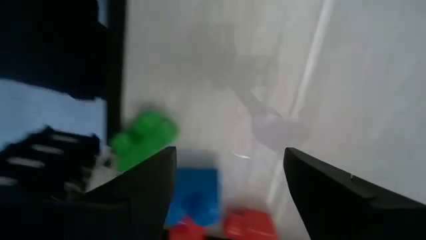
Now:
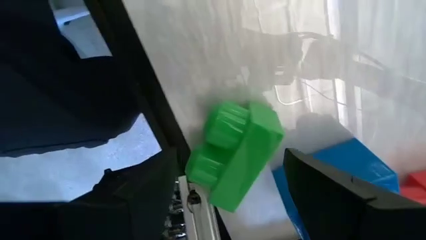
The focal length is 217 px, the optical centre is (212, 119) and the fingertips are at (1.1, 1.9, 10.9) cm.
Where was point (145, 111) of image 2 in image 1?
[107, 94]
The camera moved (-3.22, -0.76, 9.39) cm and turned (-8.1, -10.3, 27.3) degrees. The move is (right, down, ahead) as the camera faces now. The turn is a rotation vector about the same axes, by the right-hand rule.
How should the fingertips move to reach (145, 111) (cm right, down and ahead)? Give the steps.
In image 1: (107, 94)
Lens distortion: small
Corrected for the turn = (107, 94) rotated by (8.1, 10.3, -27.3) degrees = (143, 106)
Parallax in y = 106 - 111 = -5 px, too small to triangulate
Depth ≈ 14.2 cm
Right of the camera = (x - centre x) · depth / focal length = (145 - 212) · 14.2 / 217 = -4.4 cm
Down from the camera = (y - centre y) · depth / focal length = (111 - 119) · 14.2 / 217 = -0.5 cm
Offset = (right, down, depth) - fingertips = (-4.4, -0.5, 14.2) - (1.1, 1.9, 10.9) = (-5.5, -2.4, 3.3) cm
Would the fingertips close on that exact spot? no
